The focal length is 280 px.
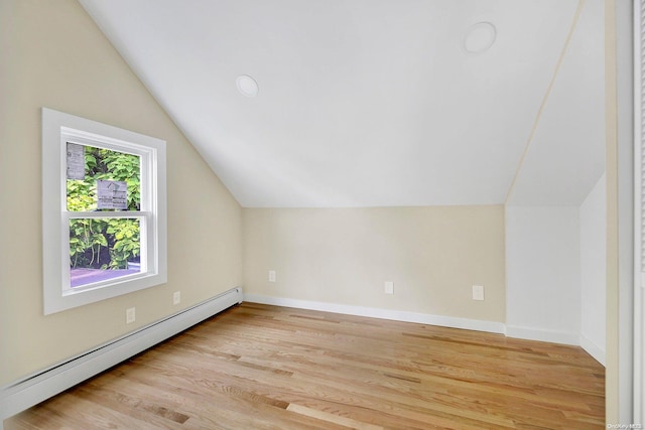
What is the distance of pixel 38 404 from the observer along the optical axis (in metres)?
1.69

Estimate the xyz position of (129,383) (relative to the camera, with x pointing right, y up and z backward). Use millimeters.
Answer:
(-1323, -1154, -1902)

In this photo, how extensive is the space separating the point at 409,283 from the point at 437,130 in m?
1.57

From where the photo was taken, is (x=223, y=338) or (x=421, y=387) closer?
(x=421, y=387)

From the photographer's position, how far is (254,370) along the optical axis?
2061 millimetres

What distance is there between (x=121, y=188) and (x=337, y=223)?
2.05 metres

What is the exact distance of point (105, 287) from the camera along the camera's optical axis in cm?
206

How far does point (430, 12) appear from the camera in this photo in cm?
152

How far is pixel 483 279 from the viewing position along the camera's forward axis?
265cm

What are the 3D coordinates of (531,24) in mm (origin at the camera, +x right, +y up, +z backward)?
(1130, 1029, -1499)

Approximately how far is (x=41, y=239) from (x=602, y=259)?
151 inches

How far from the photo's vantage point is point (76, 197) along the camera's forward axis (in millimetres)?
1951

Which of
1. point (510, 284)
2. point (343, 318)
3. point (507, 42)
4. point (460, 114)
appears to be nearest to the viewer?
point (507, 42)

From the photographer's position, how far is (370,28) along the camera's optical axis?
64.6 inches

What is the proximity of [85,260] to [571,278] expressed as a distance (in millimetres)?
3857

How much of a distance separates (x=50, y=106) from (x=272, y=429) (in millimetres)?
2354

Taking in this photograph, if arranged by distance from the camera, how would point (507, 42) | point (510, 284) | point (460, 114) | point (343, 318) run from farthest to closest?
1. point (343, 318)
2. point (510, 284)
3. point (460, 114)
4. point (507, 42)

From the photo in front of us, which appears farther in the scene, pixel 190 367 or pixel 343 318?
pixel 343 318

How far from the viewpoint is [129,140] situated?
2225mm

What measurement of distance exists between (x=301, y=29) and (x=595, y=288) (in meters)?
2.87

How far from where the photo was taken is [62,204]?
6.05ft

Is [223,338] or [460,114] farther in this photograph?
[223,338]

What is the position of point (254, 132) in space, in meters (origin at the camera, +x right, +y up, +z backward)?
(-0.61, 0.75, -2.50)
